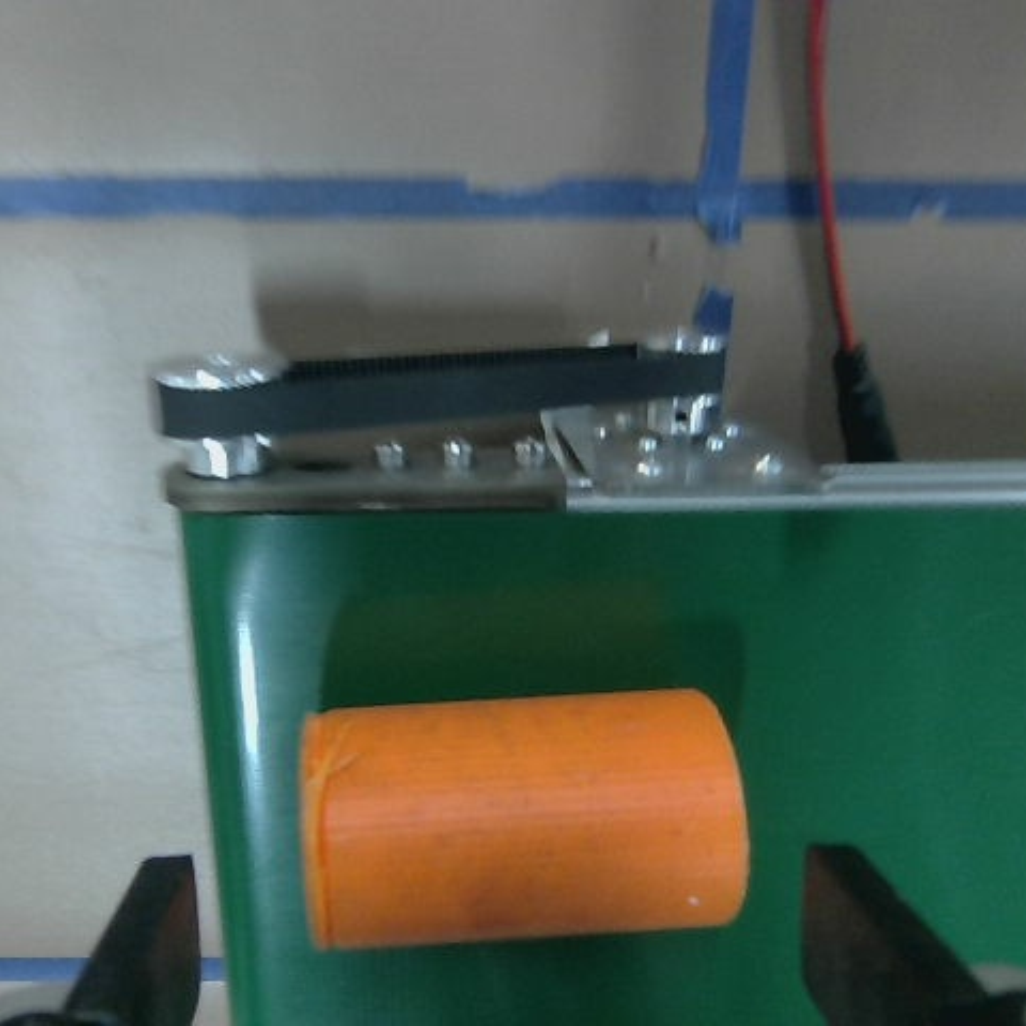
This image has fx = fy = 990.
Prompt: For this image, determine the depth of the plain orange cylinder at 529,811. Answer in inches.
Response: Its depth is about 7.3 in.

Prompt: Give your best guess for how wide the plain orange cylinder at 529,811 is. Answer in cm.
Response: 4.6 cm

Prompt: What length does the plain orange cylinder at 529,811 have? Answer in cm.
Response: Estimated 8.3 cm.

